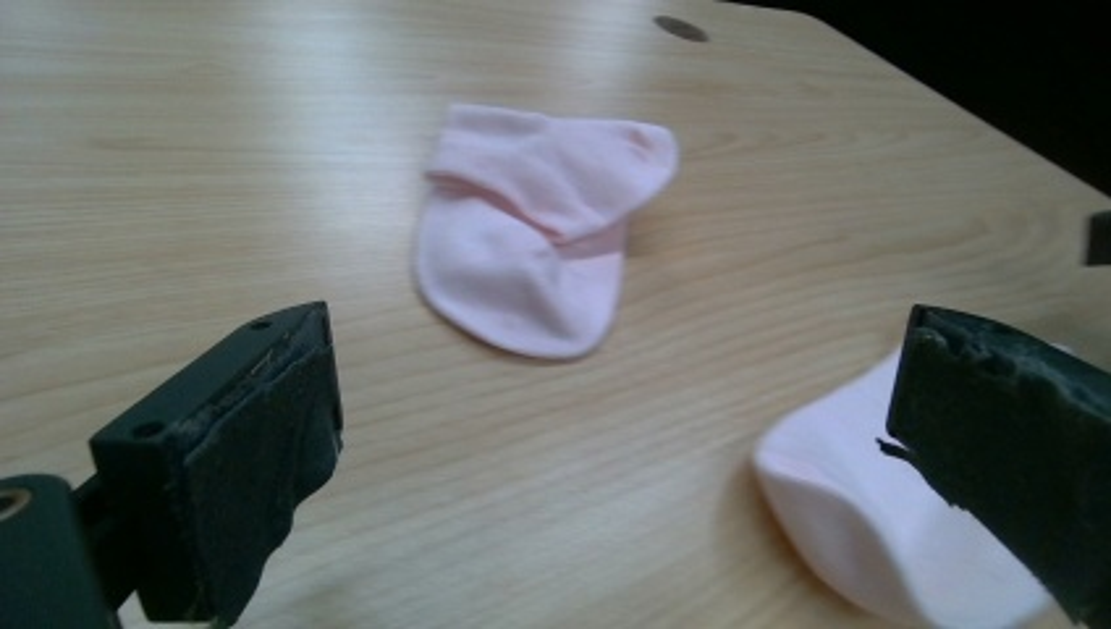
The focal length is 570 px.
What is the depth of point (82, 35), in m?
0.24
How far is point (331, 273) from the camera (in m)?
0.18
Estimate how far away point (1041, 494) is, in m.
0.07
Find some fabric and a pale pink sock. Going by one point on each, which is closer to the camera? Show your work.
Fabric: at (905, 554), depth ~ 14.0 cm
Pale pink sock: at (541, 179), depth ~ 21.0 cm
Depths: 14.0 < 21.0
Closer: fabric
